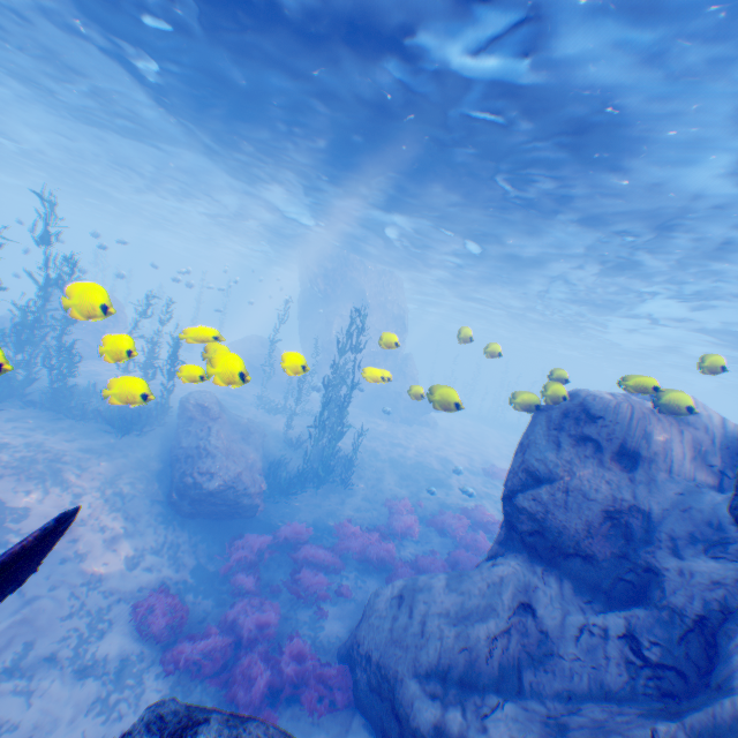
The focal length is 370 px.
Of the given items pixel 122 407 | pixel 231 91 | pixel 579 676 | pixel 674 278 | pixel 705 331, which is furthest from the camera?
pixel 705 331

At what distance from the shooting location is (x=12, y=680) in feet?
22.7

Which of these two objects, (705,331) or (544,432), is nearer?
(544,432)

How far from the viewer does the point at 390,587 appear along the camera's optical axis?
877 centimetres

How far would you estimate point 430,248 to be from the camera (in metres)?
23.3

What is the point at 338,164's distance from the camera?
15.1 m

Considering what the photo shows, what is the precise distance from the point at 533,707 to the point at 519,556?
92.7 inches

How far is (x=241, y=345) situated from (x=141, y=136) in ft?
54.0

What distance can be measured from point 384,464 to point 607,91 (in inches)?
697

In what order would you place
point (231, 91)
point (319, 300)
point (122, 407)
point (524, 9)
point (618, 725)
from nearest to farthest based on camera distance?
point (618, 725), point (524, 9), point (231, 91), point (122, 407), point (319, 300)

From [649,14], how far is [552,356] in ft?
252

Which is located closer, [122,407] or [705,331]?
[122,407]

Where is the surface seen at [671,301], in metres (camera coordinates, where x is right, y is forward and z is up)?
(16.89, 20.59, 3.76)

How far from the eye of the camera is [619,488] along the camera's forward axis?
721 cm

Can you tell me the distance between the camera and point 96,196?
38.0 meters

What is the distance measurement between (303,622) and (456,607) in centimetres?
548

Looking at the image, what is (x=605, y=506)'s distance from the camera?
23.4 feet

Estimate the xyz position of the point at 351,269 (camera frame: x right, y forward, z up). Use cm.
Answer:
(-154, 3178, 859)

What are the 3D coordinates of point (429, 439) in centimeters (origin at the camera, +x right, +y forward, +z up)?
(463, 2825, -543)

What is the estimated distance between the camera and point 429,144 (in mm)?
11883

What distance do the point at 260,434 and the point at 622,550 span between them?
49.1ft

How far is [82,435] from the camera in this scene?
1359 cm
